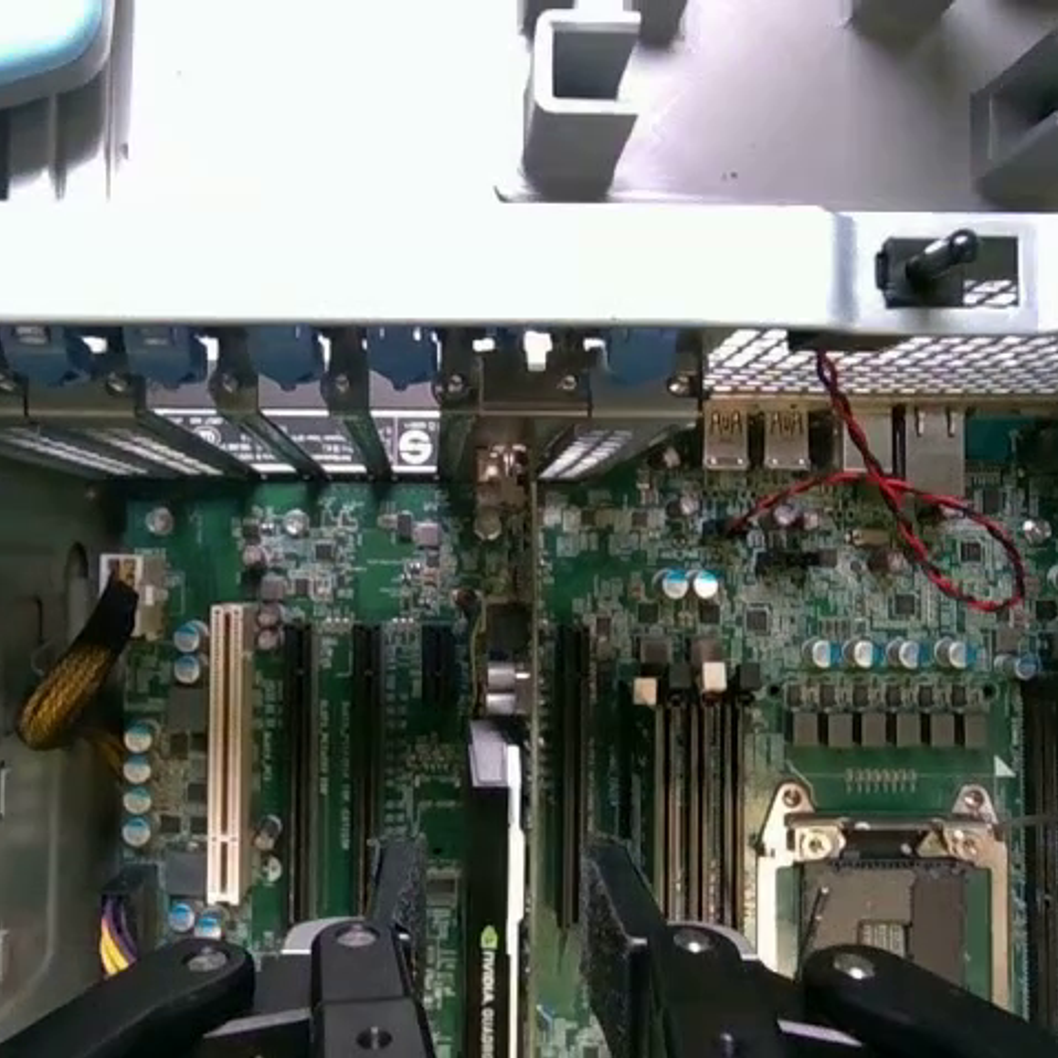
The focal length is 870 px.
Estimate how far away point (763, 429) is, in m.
0.256
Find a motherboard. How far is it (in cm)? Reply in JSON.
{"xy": [802, 734], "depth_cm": 25.8}
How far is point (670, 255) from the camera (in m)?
0.117
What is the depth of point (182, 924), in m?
0.256
